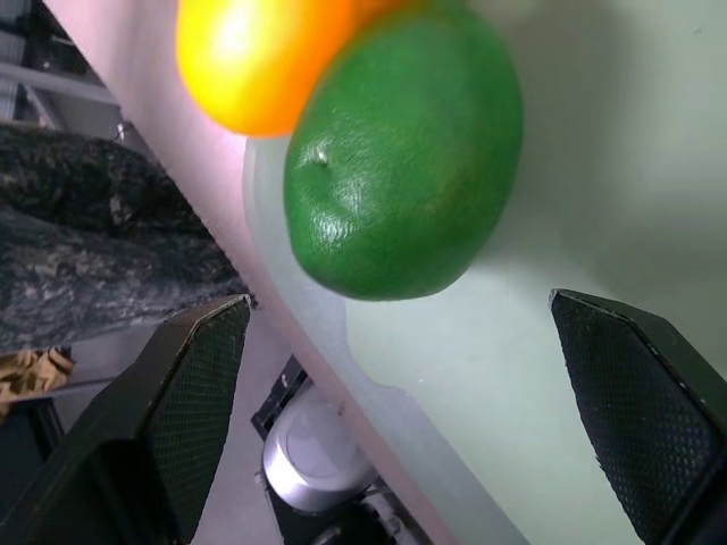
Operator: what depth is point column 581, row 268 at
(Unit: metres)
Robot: Depth: 0.12 m.
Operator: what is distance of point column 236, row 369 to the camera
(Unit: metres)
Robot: Roughly 0.09 m from the viewpoint.
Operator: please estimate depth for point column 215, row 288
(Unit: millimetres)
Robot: It's roughly 743 mm from the lens.
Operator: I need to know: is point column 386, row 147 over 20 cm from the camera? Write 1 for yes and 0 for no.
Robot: 0
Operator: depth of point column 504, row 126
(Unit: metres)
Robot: It's about 0.09 m away.
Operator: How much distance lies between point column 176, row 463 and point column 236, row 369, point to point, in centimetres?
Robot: Close to 3 cm.
